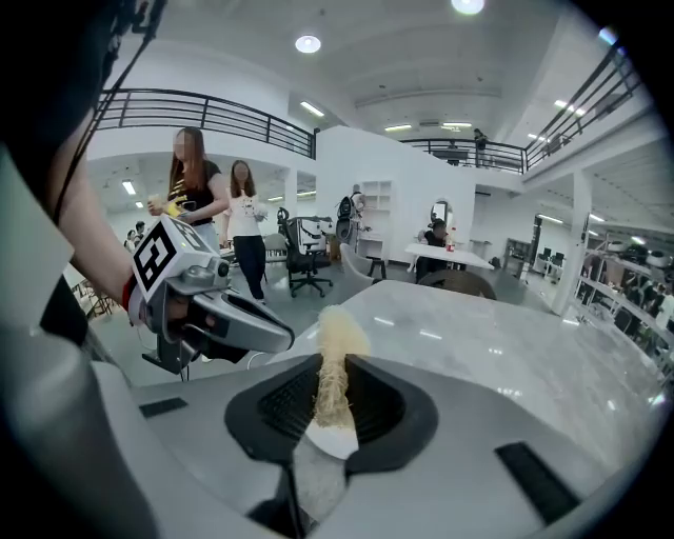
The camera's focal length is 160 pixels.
Answer this for the image: the surface at (398, 283) closer to the camera than the surface at (431, 176)?
A: Yes
B: No
Answer: A
From the camera's point of view, how much farther is the surface at (293, 190) than the surface at (363, 308)?
A: 1.57 meters
B: 3.12 meters
C: 0.79 meters
D: 6.23 meters
Answer: B
Estimate, in the real 3D scene, the distance from the surface at (398, 283) to the surface at (431, 176).
A: 3.23 meters
B: 5.30 meters
Answer: A
What's the distance from my viewpoint to the surface at (361, 243)?
A: 3.47 meters
B: 1.72 meters
Answer: A
Say how far the surface at (363, 308) is from the surface at (361, 243).
A: 1.18 meters
B: 3.19 meters
C: 1.94 meters
D: 0.72 meters
Answer: B
